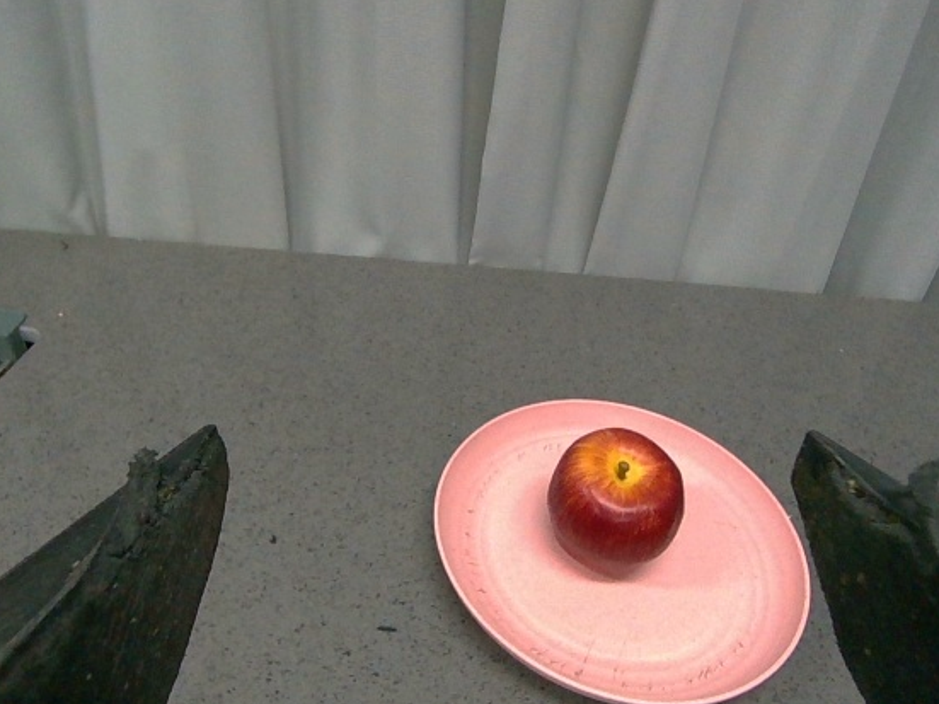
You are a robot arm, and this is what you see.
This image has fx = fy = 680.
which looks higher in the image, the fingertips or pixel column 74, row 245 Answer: Pixel column 74, row 245
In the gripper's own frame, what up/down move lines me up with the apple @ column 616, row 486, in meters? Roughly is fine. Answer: Down: 0.20 meters
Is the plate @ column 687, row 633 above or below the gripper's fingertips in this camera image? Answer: Below
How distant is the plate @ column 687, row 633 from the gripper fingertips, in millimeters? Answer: Approximately 347 millimeters
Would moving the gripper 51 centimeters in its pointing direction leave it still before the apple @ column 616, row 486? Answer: Nope
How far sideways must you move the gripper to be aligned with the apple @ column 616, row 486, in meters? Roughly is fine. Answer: Right: 0.09 meters
